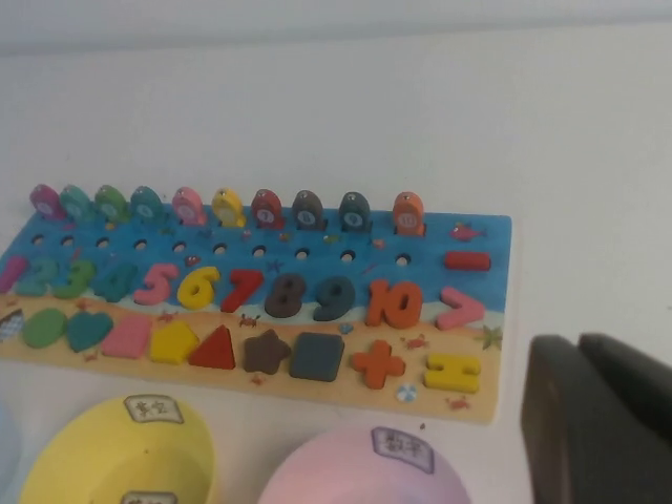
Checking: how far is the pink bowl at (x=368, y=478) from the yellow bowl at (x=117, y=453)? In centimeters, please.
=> 16.8 centimeters
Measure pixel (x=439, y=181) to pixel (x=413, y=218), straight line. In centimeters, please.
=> 7.7 centimeters
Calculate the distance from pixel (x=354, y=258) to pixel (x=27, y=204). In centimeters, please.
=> 36.9 centimeters
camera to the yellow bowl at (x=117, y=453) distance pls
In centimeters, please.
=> 42.3 centimeters
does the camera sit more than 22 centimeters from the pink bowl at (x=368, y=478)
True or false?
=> true
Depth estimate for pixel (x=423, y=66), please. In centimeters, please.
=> 66.7 centimeters
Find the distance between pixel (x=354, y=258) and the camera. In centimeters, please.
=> 49.6 centimeters
